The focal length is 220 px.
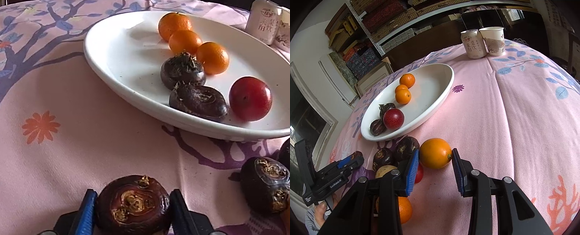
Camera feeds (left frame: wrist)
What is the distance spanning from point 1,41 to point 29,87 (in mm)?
166

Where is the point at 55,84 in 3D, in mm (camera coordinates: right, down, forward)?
(-86, -33, 202)

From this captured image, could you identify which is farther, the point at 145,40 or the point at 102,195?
the point at 145,40

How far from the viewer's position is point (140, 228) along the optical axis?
0.096 metres

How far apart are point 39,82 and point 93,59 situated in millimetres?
71

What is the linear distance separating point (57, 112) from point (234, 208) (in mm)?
156

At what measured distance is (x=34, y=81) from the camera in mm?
205

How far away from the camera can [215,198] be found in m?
0.137

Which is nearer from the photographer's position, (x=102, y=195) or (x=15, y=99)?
(x=102, y=195)

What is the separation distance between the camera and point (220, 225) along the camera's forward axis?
0.123 metres

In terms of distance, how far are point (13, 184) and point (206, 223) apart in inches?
4.78

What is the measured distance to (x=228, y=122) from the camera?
0.592 feet

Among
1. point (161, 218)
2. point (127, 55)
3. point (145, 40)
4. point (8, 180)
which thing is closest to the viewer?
point (161, 218)

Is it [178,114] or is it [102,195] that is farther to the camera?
[178,114]

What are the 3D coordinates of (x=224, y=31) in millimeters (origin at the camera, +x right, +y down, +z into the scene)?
(122, -136, 310)

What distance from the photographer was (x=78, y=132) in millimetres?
163

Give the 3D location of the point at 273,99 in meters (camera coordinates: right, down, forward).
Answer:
(0.148, -0.025, 0.226)

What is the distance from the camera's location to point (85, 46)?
0.623 feet

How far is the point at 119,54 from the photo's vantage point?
23.9 cm

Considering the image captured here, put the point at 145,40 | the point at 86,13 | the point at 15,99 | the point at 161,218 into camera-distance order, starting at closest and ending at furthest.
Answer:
the point at 161,218
the point at 15,99
the point at 145,40
the point at 86,13

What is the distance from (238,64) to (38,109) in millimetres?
247

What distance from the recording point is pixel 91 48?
19.3 centimetres

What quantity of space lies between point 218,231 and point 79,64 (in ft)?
0.692
